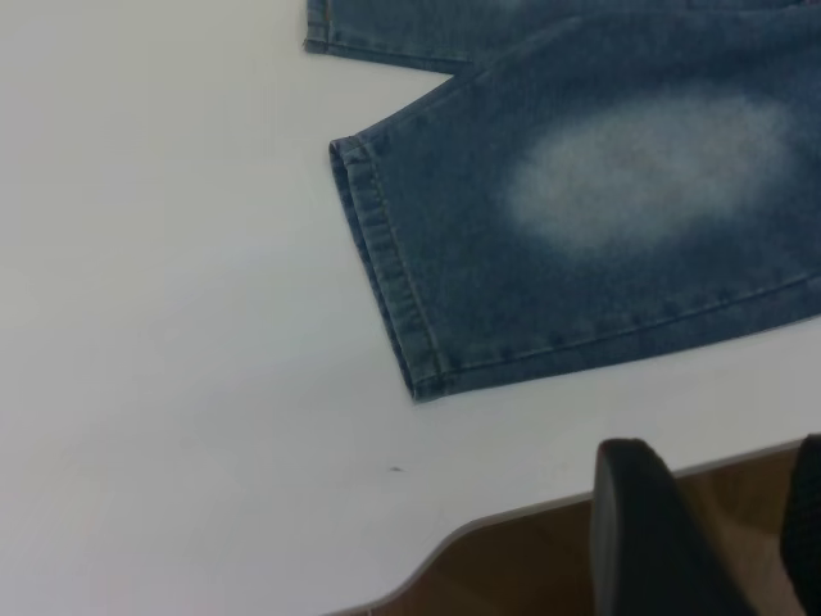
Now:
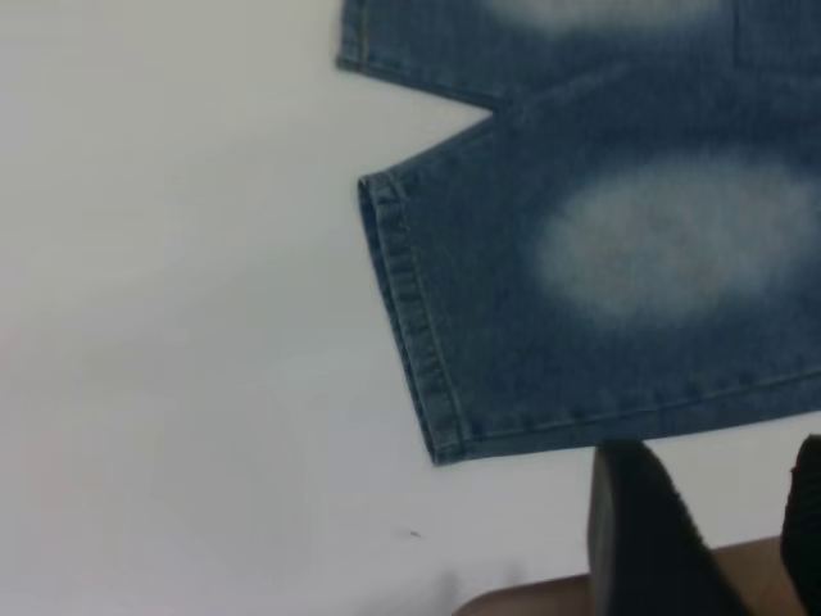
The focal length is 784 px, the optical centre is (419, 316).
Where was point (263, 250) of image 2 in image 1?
[239, 218]
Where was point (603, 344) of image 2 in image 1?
[578, 274]
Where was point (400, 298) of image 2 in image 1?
[375, 248]
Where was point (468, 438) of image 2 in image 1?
[447, 370]
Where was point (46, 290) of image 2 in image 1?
[29, 271]
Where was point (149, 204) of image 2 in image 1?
[128, 186]
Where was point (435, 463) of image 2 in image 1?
[415, 399]
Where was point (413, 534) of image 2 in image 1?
[395, 470]
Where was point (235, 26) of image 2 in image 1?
[209, 22]
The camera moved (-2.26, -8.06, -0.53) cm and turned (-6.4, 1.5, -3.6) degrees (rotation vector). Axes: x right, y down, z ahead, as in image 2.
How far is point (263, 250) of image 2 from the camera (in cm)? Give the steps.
In image 1: (239, 218)
Lens distortion: small
With the camera's turn undone = (239, 218) rotated by (6.4, -1.5, 3.6) degrees = (223, 114)
Shift in y = 114 - 250 = -136 px
Pixels from centre = 114 - 316 = -202 px
Depth = (focal length × move down - pixels from centre × move ahead) / shift = (784 × (-8.06) - (-202) × (-0.53)) / (-136) = (-6319.04 - 107.06) / (-136) = -6426.1 / (-136) = 47.3 cm
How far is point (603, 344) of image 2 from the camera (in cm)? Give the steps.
In image 1: (578, 274)
Lens distortion: small
With the camera's turn undone = (578, 274) rotated by (6.4, -1.5, 3.6) degrees = (564, 195)
Shift in y = 195 - 344 = -149 px
Pixels from centre = 195 - 316 = -121 px
Depth = (focal length × move down - pixels from centre × move ahead) / shift = (784 × (-8.06) - (-121) × (-0.53)) / (-149) = (-6319.04 - 64.13) / (-149) = -6383.17 / (-149) = 42.8 cm
